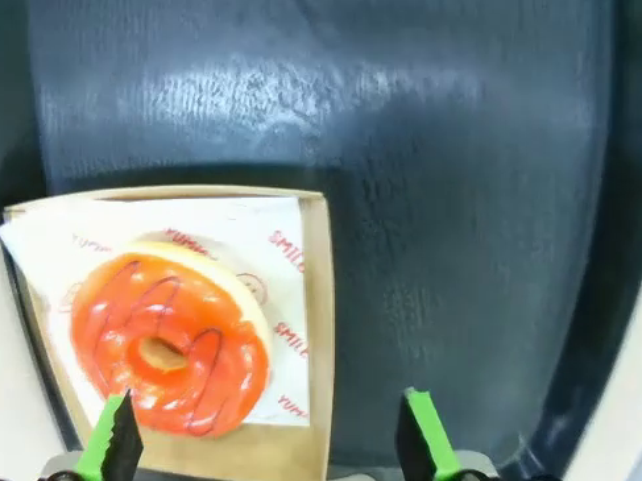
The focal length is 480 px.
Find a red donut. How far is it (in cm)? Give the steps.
Location: (219, 328)
Opposite edges: (85, 285), (252, 408)
Size in the image = √((252 - 85)² + (408 - 285)²) = 207 px
Physical size ≈ 8.8 cm
Distance from the camera = focal length × physical size / size in the image = 480 × 8.8 / 207 = 20.4 cm
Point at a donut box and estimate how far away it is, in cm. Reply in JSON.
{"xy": [322, 343], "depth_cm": 18.6}
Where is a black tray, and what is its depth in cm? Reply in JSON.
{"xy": [468, 144], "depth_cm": 17.2}
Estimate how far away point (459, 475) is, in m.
0.097
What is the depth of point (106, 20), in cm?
17.4
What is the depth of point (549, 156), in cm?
16.7
